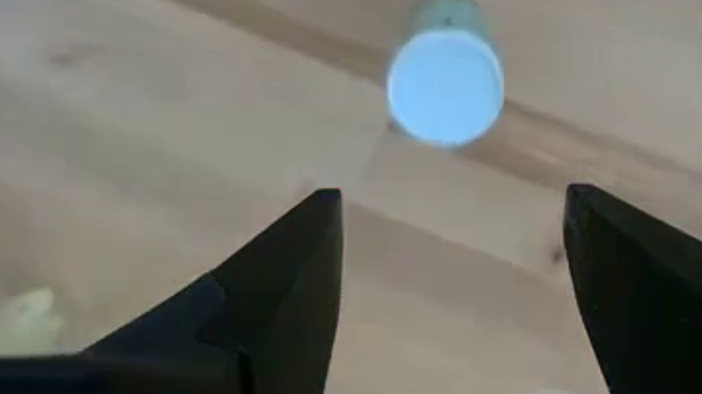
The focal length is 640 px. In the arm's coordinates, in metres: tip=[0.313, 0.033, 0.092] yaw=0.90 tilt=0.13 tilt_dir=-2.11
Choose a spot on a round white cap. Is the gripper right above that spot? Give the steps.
Round white cap: at (446, 89)
Where the gripper would land: (475, 138)
Error right in the picture ~ -0.007 m
Error up in the picture ~ 0.010 m
Picture right, in the arm's axes = (cos(yaw), sin(yaw)) = (cos(0.90), sin(0.90)) = (0.622, 0.783)
Picture up, in the arm's axes = (-sin(yaw), cos(yaw)) = (-0.783, 0.622)
Move = error right * picture right + error up * picture up = -0.007 * (0.622, 0.783) + 0.010 * (-0.783, 0.622) = (-0.012, 0.001) m
New position = tip + move = (0.313, 0.033) + (-0.012, 0.001) = (0.301, 0.034) m
Distance to move = sqrt((-0.012)**2 + 0.001**2) = 0.012 m
Lined up (within 0.02 m)? 0.012 < 0.02, so yes
